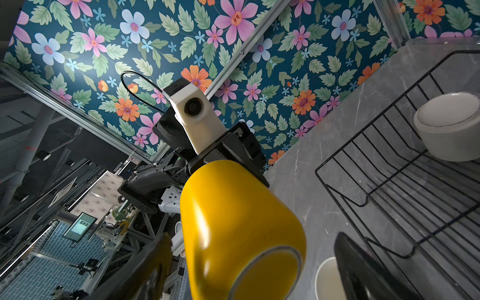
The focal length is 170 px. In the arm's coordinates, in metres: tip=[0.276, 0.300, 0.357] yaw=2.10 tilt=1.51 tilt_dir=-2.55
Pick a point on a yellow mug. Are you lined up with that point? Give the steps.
Yellow mug: at (234, 220)
Going straight down, the gripper lands at: (290, 270)
Offset right in the picture ≈ -0.001 m
Offset up in the picture ≈ 0.006 m
Picture right, in the arm's axes = (cos(yaw), sin(yaw)) = (cos(2.10), sin(2.10)) = (-0.505, 0.863)
Picture up, in the arm's axes = (-sin(yaw), cos(yaw)) = (-0.863, -0.505)
Move = offset right × picture right + offset up × picture up = -0.001 × (-0.505, 0.863) + 0.006 × (-0.863, -0.505) = (-0.005, -0.004) m
Goal = tip + move = (0.276, 0.300) + (-0.005, -0.004) = (0.271, 0.296) m
Distance to move = √((-0.005)² + (-0.004)²) = 0.006 m
Lined up (within 0.02 m)? 0.006 < 0.02, so yes
